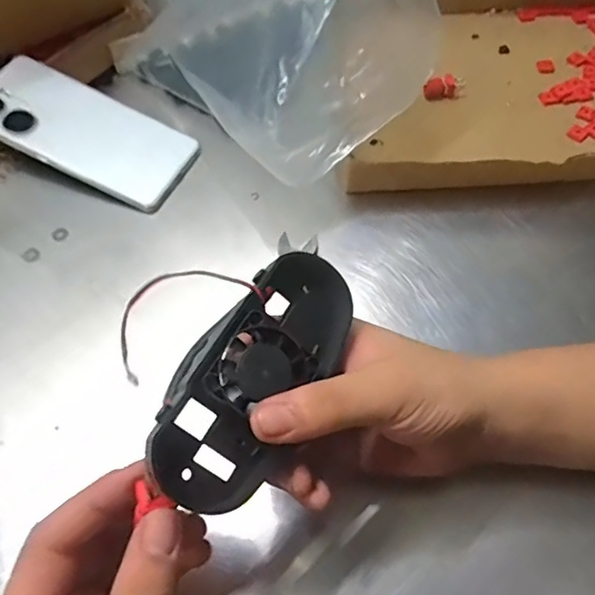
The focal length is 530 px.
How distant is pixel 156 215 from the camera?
40.7 centimetres

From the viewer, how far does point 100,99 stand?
17.08 inches

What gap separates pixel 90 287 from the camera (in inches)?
14.59

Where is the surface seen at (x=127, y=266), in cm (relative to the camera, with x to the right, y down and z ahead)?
(-11.8, -2.1, 38.1)

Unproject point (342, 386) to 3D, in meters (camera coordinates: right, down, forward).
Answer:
(0.019, 0.036, 0.212)

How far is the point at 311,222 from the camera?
390 mm

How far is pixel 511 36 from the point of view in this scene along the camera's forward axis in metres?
0.486

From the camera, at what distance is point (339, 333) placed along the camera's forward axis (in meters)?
0.239

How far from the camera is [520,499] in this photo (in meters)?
0.323

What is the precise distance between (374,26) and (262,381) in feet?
1.059

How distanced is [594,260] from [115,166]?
1.165 ft

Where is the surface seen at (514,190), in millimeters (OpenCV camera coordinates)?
(162, -79, 385)

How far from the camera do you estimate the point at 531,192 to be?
38.5 centimetres

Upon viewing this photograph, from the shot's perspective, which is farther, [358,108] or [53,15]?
[53,15]

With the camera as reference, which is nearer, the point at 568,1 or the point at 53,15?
the point at 568,1

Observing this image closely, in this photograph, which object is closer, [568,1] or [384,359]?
[384,359]

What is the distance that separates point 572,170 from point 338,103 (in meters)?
0.175

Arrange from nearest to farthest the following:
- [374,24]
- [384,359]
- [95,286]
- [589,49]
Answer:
[384,359] → [95,286] → [374,24] → [589,49]

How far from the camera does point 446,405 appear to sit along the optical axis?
220 millimetres

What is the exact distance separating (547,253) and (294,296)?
0.213 m

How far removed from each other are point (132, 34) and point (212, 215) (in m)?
0.206

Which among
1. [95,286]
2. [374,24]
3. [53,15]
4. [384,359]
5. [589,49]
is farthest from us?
[53,15]

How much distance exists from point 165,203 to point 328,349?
0.751 ft
